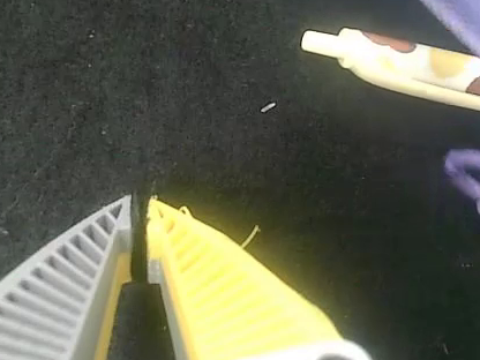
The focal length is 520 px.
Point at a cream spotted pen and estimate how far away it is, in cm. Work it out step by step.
Position in the image: (407, 67)
Endpoints: (406, 94), (417, 44)
Size in the image = √((417 - 406)² + (94 - 44)²) = 51 px
Actual size ≈ 1.4 cm
Distance = focal length × actual size / size in the image = 520 × 1.4 / 51 = 14.3 cm
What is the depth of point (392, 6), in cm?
15.4
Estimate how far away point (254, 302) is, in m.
0.09
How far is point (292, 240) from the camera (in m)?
0.14
